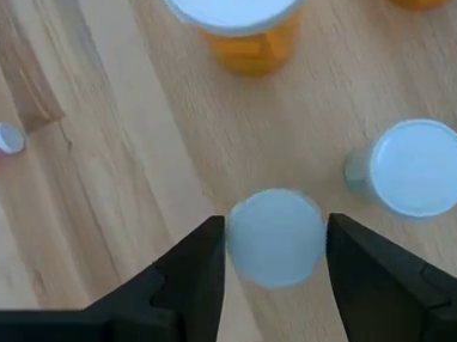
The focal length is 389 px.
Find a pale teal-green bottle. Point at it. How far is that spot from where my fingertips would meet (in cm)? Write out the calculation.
Where the fingertips would meet: pixel (279, 231), depth ≈ 10.9 cm
Pale teal-green bottle: pixel (274, 237), depth ≈ 10.1 cm
Forward = object depth − fingertip depth = 10.1 − 10.9 = -0.8 cm
Right of the fingertips ≈ -0.2 cm
Down from the fingertips ≈ 0.0 cm
Distance = √(forward² + right² + down²) = √((-0.8)² + (-0.2)² + 0.0²) = 0.8 cm
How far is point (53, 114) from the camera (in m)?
0.332
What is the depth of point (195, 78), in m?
0.168
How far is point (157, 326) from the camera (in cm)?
5.0
